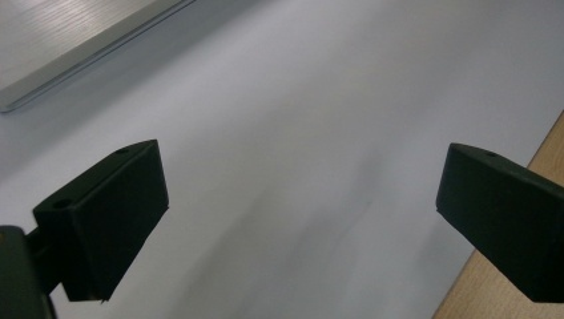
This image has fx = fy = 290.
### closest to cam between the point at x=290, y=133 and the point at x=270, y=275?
The point at x=270, y=275.

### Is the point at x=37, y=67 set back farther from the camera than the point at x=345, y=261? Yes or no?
Yes.

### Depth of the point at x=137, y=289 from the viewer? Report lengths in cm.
12.2 cm.

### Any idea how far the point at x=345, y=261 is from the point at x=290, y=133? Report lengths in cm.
7.1 cm.

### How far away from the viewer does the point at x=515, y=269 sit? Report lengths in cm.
6.5 cm.

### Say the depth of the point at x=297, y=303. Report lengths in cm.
11.6 cm.

